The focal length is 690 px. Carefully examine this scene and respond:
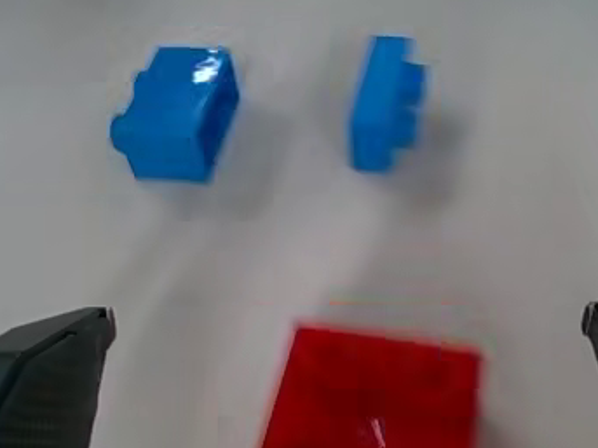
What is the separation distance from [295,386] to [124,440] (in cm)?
3.4

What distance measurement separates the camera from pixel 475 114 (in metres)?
0.172

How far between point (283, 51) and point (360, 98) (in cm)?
4.2

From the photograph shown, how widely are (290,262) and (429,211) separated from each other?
3.3 cm

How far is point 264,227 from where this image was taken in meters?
0.156

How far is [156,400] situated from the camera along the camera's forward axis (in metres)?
0.127

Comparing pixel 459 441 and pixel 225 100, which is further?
pixel 225 100

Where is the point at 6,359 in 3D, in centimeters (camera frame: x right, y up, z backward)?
(-3.2, -1.5, -7.4)

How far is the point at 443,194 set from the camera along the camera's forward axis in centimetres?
15.6

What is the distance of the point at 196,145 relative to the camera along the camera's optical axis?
0.536 ft

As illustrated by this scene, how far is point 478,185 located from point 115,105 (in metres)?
0.098

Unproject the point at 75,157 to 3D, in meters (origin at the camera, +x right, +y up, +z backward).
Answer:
(-0.056, 0.017, -0.177)

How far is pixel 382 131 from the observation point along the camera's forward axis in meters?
0.159

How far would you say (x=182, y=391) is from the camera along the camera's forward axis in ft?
0.417

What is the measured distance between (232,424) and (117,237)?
2.28 inches

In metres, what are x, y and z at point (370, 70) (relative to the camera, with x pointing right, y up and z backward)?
(0.017, 0.037, -0.169)

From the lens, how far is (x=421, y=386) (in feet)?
0.349

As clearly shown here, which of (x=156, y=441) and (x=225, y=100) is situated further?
(x=225, y=100)

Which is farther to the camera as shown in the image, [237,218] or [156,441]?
[237,218]

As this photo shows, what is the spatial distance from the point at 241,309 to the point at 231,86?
0.219 ft

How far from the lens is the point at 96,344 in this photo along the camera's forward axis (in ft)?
0.319
